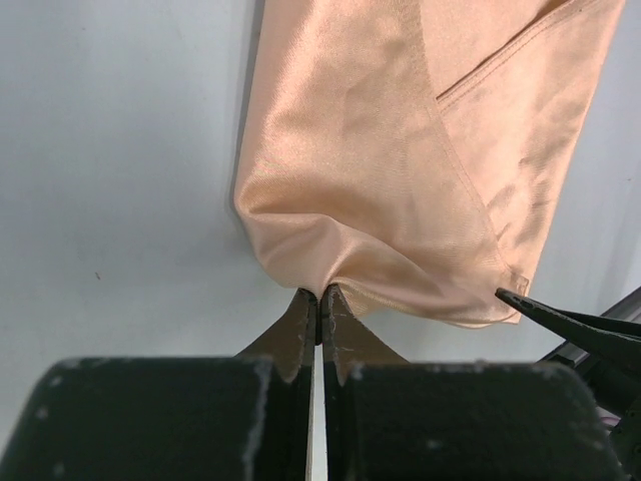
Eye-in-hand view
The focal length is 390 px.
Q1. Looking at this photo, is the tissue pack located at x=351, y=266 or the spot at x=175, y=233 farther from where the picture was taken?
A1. not in view

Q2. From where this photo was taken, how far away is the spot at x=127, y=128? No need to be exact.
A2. 11 cm

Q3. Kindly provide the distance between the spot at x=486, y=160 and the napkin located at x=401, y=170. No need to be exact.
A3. 7 cm

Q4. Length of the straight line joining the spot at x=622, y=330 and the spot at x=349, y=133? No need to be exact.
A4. 16 cm

